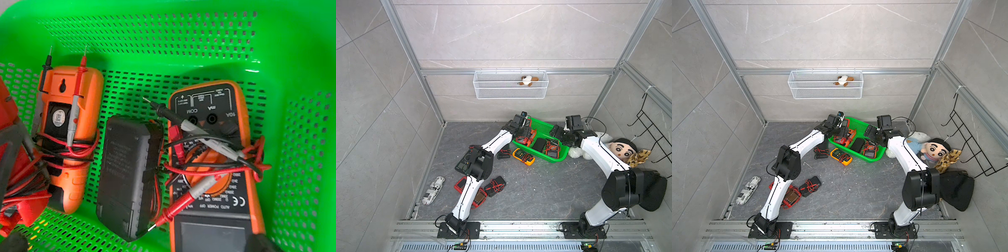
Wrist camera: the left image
How far away is the orange multimeter located at (72, 131) from the hand's fingertips in inches? 7.8
